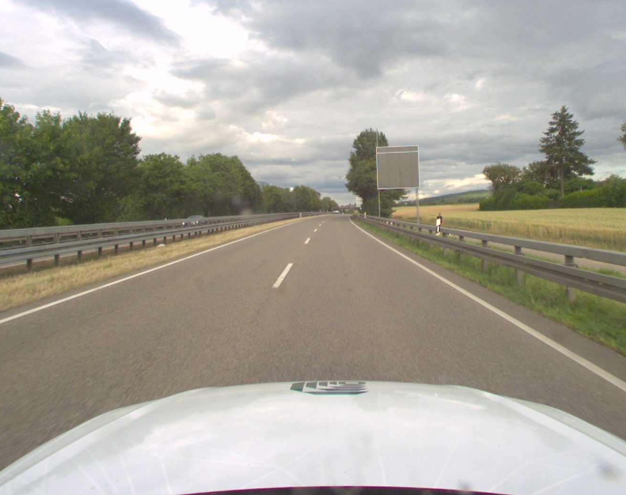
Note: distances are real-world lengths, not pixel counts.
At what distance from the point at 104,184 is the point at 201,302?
124 feet

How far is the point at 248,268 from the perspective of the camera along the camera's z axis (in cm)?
1212

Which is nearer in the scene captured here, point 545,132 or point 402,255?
point 402,255

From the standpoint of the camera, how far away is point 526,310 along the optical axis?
22.2 feet

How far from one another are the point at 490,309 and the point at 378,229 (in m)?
25.5

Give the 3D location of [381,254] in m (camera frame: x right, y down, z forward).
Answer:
(2.31, 0.20, 15.42)

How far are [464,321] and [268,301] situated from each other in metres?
3.17

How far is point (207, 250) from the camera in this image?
17.6m

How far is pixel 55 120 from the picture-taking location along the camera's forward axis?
3129 centimetres

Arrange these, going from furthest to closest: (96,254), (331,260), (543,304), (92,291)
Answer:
(96,254) → (331,260) → (92,291) → (543,304)

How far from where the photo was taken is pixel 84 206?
38836 mm

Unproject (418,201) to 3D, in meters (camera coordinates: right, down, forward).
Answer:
(9.31, -3.97, 39.73)

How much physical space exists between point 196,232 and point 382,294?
73.4 ft

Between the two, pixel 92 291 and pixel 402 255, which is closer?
pixel 92 291

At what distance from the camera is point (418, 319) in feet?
20.6

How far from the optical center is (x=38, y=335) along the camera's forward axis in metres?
5.83

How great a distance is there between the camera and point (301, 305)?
24.5 ft

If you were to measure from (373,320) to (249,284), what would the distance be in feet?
12.4

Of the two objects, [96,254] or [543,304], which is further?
[96,254]

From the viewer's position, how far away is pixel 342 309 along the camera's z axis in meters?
7.07

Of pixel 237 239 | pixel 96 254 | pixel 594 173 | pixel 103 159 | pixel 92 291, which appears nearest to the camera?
pixel 92 291

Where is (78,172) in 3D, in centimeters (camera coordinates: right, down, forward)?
(-1734, -552, 3414)

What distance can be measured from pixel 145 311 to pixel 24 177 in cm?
2668
